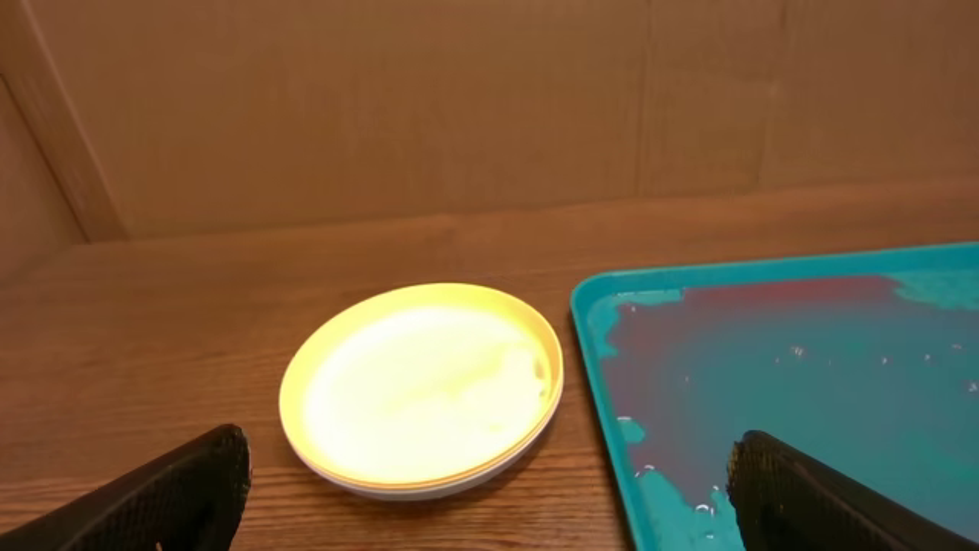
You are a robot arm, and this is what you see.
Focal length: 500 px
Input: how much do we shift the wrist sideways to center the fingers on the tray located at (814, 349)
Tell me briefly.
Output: It comes to 22.6 centimeters right.
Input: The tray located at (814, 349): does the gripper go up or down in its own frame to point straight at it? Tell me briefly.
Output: It's down in the gripper's frame.
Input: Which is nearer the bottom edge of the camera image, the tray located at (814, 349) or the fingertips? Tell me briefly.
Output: The fingertips are closer to the bottom edge than the tray located at (814, 349).
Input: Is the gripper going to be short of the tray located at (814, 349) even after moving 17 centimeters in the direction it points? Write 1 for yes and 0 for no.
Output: 1
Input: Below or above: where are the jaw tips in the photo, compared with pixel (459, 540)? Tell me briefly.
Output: The jaw tips appear above pixel (459, 540) in the photo.
